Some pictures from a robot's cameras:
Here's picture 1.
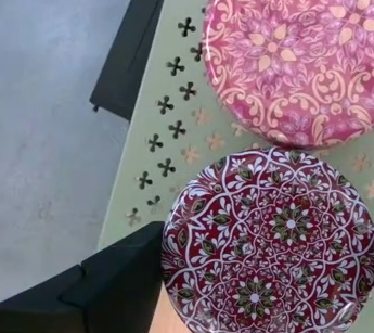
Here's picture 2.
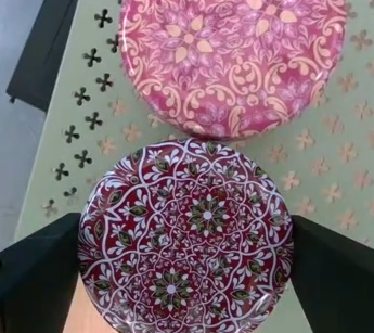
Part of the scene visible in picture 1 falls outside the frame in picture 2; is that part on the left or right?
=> left
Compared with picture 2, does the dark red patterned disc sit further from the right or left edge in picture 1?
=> left
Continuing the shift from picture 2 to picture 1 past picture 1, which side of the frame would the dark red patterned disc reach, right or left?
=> right
